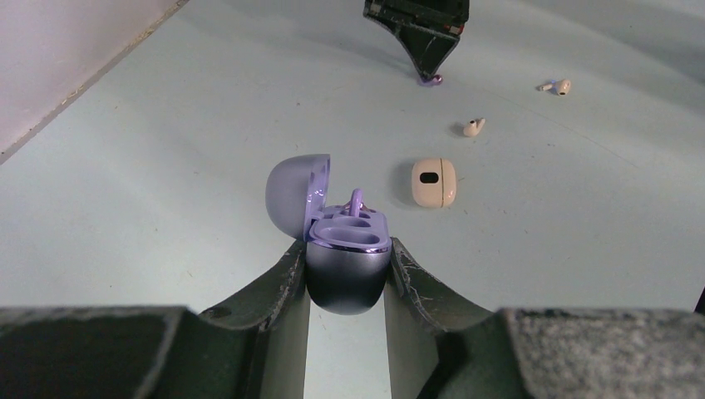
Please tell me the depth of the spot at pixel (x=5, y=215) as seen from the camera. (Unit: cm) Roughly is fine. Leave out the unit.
41
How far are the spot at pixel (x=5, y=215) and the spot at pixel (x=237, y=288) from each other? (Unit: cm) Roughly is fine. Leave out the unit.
30
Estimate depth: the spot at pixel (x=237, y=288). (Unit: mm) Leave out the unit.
362
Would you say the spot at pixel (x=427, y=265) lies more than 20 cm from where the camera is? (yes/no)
yes
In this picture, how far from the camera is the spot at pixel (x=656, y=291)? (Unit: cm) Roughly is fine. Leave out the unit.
34
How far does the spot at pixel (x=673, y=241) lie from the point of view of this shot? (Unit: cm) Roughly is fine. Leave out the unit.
35
